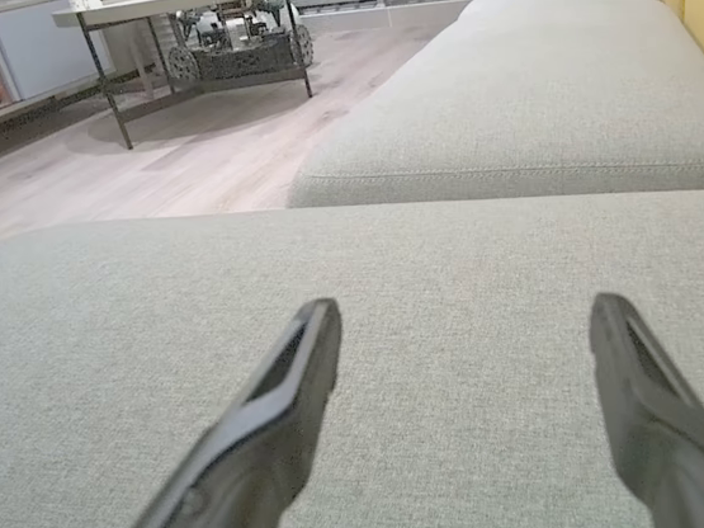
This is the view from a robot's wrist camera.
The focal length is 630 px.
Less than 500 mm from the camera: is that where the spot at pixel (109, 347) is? Yep.
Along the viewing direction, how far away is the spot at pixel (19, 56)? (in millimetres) 2496 mm.
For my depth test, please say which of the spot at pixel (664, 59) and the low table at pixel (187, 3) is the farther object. The low table at pixel (187, 3).
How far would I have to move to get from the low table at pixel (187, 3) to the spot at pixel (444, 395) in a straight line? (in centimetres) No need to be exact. 207 cm.
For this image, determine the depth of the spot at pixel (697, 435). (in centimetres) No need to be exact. 7 cm.
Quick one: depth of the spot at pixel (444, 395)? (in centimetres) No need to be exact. 30 cm.
